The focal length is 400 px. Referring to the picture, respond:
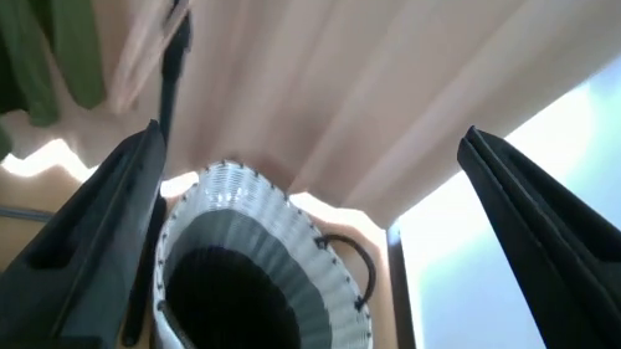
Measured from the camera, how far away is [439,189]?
1.22 meters

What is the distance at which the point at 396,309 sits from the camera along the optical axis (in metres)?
1.23

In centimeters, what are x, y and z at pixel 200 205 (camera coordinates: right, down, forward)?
(-23.3, 6.6, 84.5)

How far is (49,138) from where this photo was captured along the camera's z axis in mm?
1015

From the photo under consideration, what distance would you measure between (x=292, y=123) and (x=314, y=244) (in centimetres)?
34.9

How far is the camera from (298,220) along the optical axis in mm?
817

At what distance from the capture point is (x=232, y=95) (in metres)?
0.93

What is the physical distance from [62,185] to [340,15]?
82.1 cm

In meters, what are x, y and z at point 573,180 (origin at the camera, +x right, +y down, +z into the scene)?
(0.546, 0.013, 0.869)

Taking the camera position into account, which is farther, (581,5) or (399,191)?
(399,191)

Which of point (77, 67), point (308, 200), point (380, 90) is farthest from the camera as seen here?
point (308, 200)

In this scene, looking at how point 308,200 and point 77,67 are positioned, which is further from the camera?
point 308,200

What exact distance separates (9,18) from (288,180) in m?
0.85

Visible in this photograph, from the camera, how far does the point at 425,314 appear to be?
1136 millimetres

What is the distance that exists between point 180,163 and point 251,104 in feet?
1.06

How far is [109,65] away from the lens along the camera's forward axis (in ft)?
2.74

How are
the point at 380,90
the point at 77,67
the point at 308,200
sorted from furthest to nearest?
the point at 308,200
the point at 380,90
the point at 77,67

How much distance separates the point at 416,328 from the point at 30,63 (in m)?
1.09

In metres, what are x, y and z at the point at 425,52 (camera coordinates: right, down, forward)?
(0.236, -0.250, 0.836)

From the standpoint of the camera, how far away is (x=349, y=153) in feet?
3.69

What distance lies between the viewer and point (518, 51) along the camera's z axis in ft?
2.62

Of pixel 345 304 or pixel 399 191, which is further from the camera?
pixel 399 191

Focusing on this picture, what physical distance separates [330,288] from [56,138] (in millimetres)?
817
